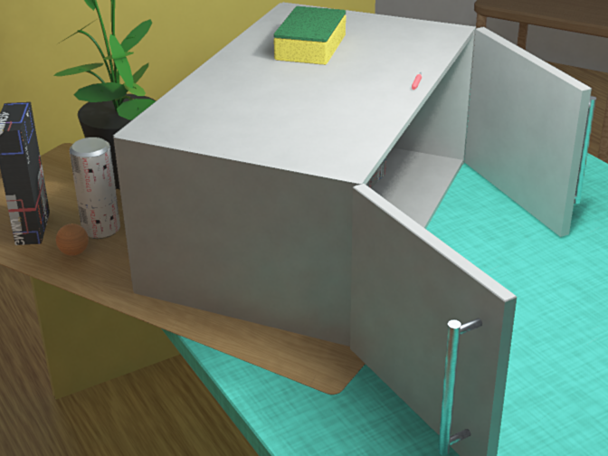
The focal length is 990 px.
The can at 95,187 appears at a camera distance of 1.32 meters.
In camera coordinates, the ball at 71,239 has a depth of 1.31 meters.
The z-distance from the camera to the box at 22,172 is 1.30 meters.
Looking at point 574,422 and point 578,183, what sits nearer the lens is point 574,422.
